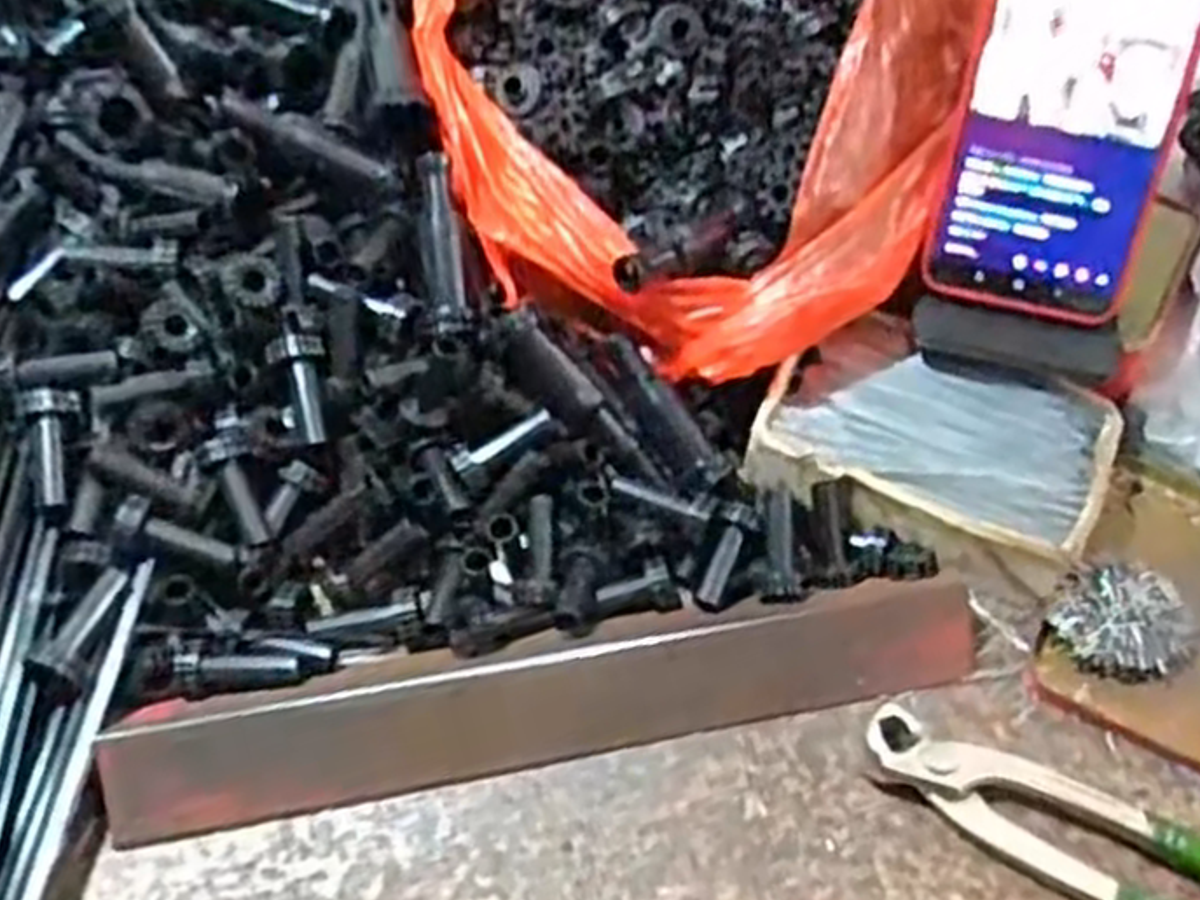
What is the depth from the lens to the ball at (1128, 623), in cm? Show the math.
Edge pixels: (1041, 625), (1196, 625)
Actual span across the view ~ 5.7 cm
Span in pixels = 1196 - 1041 = 155 px
Focal length ~ 1280 px
Depth = focal length * actual span / span in pixels = 1280 * 5.7 / 155 = 47.1 cm
